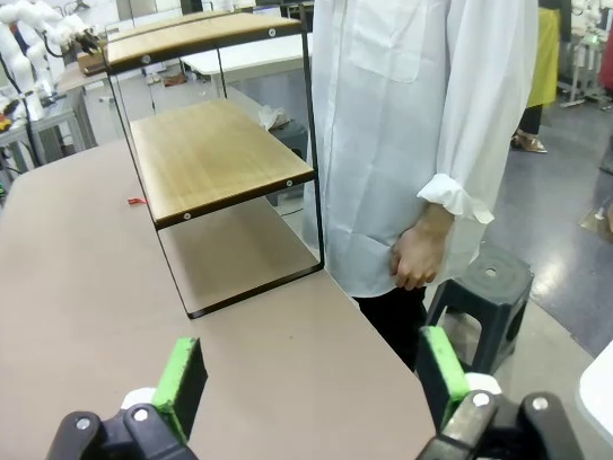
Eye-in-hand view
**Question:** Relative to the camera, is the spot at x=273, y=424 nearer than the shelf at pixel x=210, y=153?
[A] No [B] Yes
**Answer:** B

